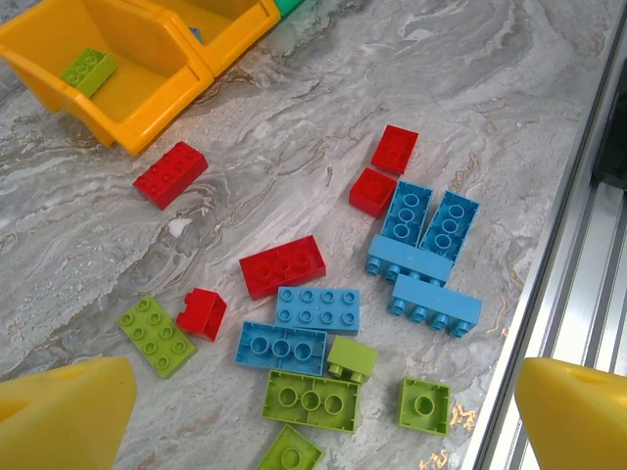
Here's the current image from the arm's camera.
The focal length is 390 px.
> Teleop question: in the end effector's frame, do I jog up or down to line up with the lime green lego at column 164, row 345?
Move the gripper down.
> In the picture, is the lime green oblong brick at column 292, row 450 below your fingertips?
Yes.
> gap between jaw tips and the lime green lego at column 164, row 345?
Around 23.8 cm, I'd say.
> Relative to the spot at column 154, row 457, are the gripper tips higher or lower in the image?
In the image, the gripper tips appear higher than the spot at column 154, row 457.
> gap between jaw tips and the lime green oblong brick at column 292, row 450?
Around 20.0 cm, I'd say.
